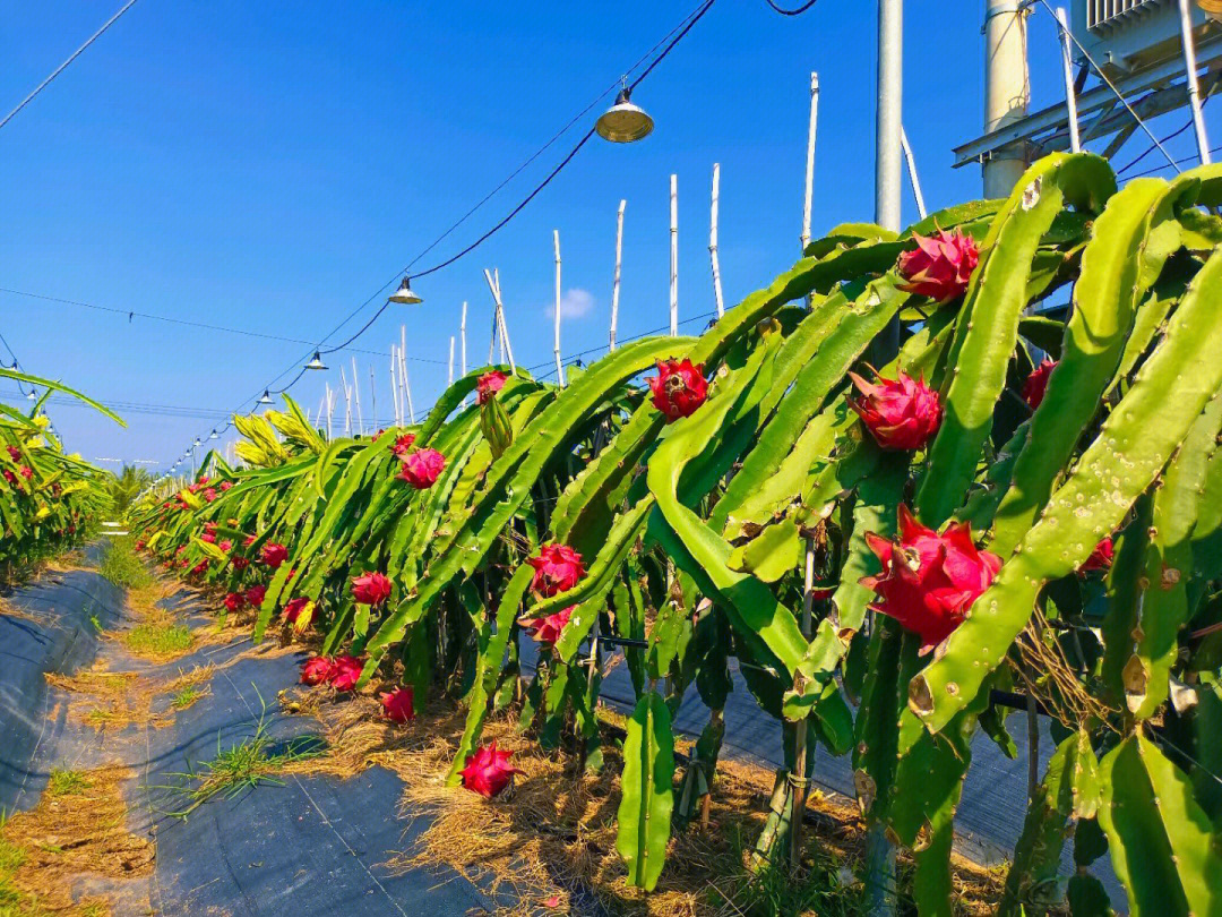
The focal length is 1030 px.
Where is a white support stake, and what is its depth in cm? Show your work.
Pixel: (810, 163)
Edges: (805, 250), (815, 73)
Size in pixels = √((815 - 805)² + (250 - 73)²) = 177 px
Physical size ≈ 52.2 cm
Distance from the camera = focal length × physical size / size in pixels = 1030 × 52.2 / 177 = 303.8 cm
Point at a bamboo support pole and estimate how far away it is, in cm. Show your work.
Pixel: (802, 723)
Edges: (794, 868), (811, 538)
Size in pixels = √((811 - 794)² + (868 - 538)²) = 330 px
Physical size ≈ 71.9 cm
Distance from the camera = focal length × physical size / size in pixels = 1030 × 71.9 / 330 = 224.4 cm
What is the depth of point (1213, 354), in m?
1.500
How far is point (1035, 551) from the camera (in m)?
1.427
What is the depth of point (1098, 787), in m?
1.492
